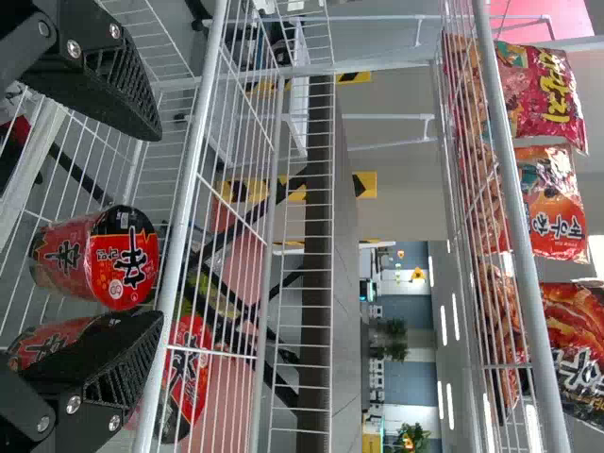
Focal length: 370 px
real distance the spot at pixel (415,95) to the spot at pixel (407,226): 2.3 feet
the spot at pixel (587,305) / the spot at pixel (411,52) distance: 1.6 feet
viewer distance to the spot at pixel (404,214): 6.2 feet
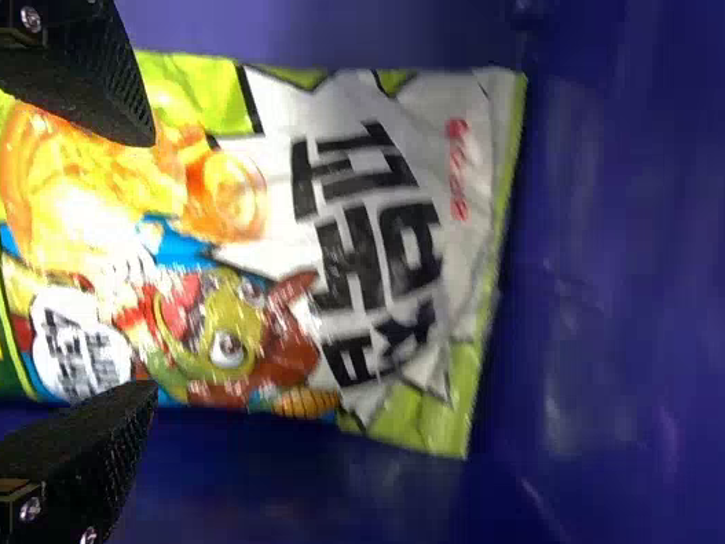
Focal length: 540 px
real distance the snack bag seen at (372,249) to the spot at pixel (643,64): 0.4 feet
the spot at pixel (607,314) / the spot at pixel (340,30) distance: 0.5 feet
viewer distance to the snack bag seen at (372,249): 0.7 feet
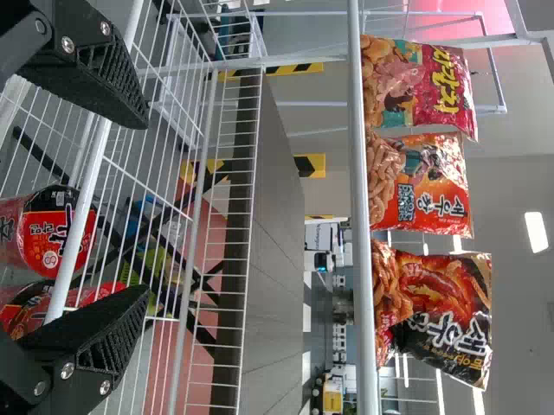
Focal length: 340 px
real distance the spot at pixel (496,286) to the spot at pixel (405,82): 6.9 feet
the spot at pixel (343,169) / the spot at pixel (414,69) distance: 3.9 feet
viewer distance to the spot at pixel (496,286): 7.0 feet
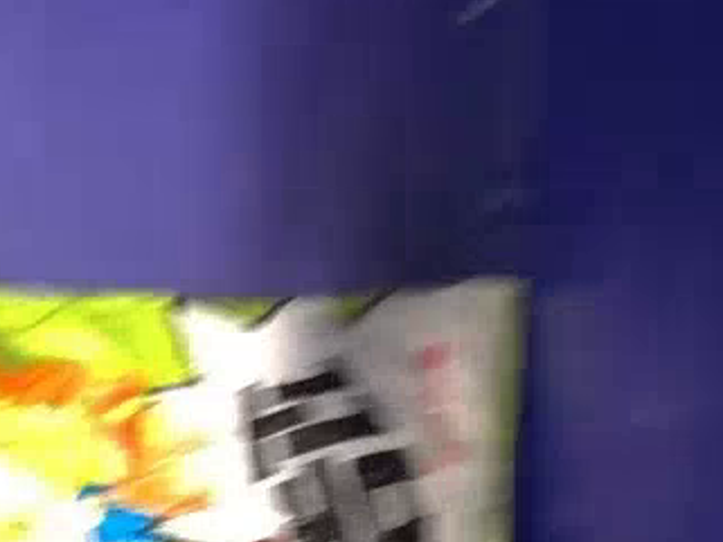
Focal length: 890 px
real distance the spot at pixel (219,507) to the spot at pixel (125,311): 0.3 feet
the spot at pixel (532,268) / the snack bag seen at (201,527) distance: 0.5 feet
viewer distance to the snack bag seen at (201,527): 0.9 feet
